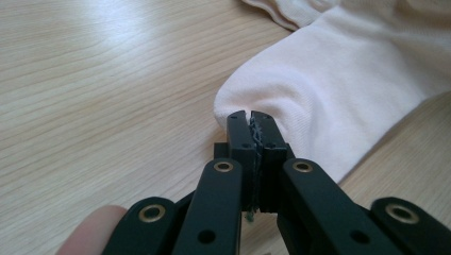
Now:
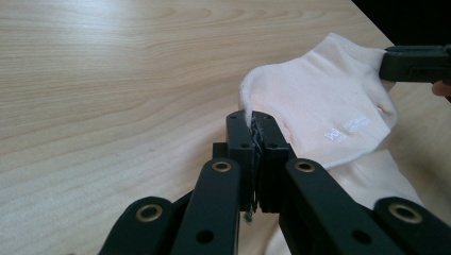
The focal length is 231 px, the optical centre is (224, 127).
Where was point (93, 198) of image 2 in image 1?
[51, 116]
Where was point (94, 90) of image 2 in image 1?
[57, 35]
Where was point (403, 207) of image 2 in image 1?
on the gripper
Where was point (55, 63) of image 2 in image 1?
[22, 18]
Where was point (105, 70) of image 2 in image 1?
[68, 19]
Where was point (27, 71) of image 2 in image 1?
out of view
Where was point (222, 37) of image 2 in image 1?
out of view
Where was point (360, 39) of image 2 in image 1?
out of view
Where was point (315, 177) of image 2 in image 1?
on the gripper
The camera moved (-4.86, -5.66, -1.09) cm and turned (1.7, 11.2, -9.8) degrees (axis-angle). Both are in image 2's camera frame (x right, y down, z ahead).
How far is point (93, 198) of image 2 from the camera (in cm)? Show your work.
Match in image 1: (51, 116)
Lens distortion: small
Corrected for the turn = (51, 116) rotated by (-1.7, -11.2, 9.8) degrees = (-27, 82)
Parallax in x = -27 - 93 = -120 px
Pixels from centre = -27 - 224 = -251 px
Depth = (focal length * move right - pixels from centre * move ahead) / parallax = (231 * (-4.86) - (-251) * (-1.09)) / (-120) = (-1122.66 - 273.59) / (-120) = -1396.25 / (-120) = 11.6 cm
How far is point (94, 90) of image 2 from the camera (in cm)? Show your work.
Match in image 1: (57, 35)
Lens distortion: small
Corrected for the turn = (57, 35) rotated by (-1.7, -11.2, 9.8) degrees = (2, -8)
Parallax in y = -8 - 90 = -98 px
Pixels from centre = -8 - 127 = -135 px
Depth = (focal length * move down - pixels from centre * move ahead) / parallax = (231 * (-5.66) - (-135) * (-1.09)) / (-98) = (-1307.46 - 147.15) / (-98) = -1454.61 / (-98) = 14.8 cm
